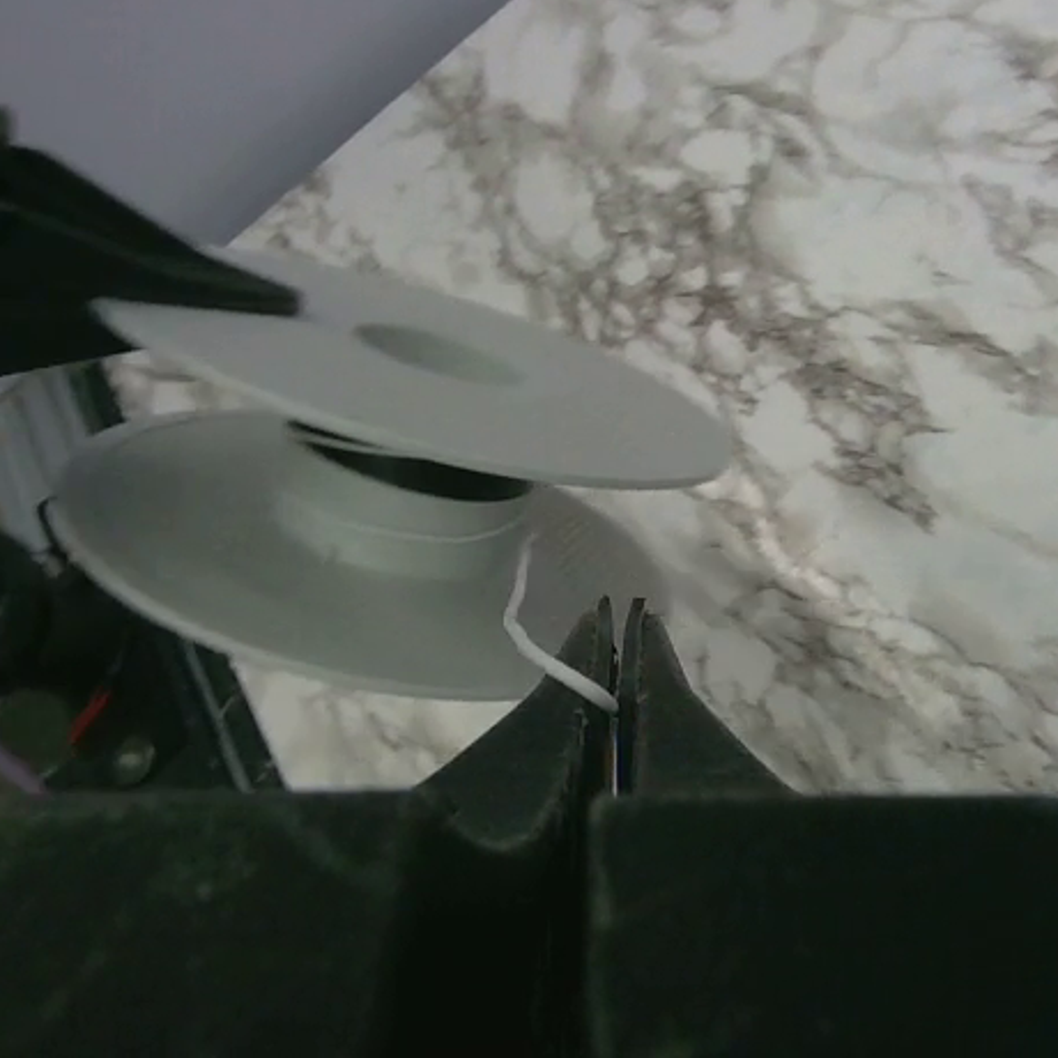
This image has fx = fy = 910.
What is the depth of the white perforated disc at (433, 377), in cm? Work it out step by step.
Real size: about 14.4 cm
Opposite edges: (221, 311), (723, 468)
Size in the image = sqrt((723 - 221)^2 + (468 - 311)^2) = 526 px
Depth = focal length * real size / size in the image = 910 * 14.4 / 526 = 24.9 cm
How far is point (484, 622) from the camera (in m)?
0.28
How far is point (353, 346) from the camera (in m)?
0.25
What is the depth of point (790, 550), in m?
0.48
